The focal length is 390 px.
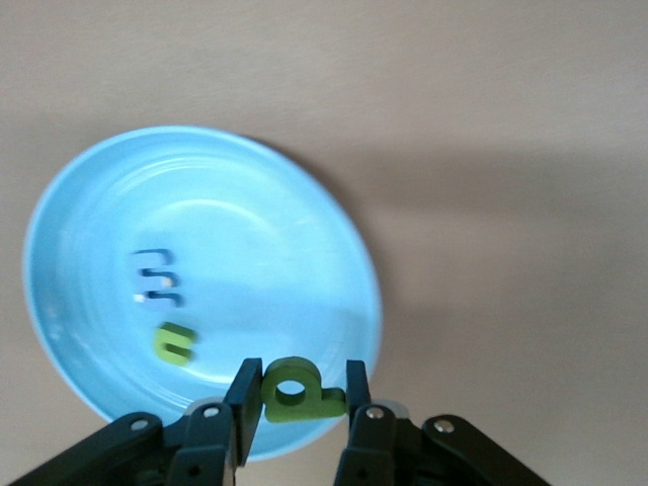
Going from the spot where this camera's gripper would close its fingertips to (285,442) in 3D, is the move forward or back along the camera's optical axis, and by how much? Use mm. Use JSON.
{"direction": "forward", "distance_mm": 68}

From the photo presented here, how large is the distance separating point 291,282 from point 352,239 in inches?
2.15

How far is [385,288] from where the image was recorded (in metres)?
0.225

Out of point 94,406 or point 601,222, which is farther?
point 94,406

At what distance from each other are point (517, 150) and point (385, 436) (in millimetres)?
156

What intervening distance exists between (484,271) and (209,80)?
0.587 feet

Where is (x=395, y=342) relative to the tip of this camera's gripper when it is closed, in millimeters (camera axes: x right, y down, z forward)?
(51, -5, 70)

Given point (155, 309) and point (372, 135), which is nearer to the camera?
point (372, 135)

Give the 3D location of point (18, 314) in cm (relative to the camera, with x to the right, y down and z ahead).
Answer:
(-20.5, 4.5, 25.8)

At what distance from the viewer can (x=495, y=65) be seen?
18.6cm

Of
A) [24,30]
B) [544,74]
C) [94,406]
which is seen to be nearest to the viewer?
[544,74]

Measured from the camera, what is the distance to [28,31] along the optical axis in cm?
20.5

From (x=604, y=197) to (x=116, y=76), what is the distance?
0.261 meters

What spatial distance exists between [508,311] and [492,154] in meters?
0.088

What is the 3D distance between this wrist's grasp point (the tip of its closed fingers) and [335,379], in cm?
6.8

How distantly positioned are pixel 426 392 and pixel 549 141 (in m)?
0.158

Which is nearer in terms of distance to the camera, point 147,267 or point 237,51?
point 237,51

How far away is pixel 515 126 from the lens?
0.192 metres

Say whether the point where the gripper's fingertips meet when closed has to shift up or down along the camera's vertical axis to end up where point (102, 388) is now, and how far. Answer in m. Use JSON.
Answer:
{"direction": "down", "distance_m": 0.027}

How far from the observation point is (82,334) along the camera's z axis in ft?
0.793

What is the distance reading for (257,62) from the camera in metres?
0.197

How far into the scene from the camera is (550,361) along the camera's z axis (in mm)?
226

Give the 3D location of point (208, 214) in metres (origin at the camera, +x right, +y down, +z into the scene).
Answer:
(-0.066, -0.019, 0.219)

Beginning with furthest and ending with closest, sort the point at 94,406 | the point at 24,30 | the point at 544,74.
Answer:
the point at 94,406, the point at 24,30, the point at 544,74

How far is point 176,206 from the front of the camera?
0.219 metres

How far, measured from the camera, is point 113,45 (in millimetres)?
202

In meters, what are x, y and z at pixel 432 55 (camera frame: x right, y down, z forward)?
(0.051, -0.092, 0.187)
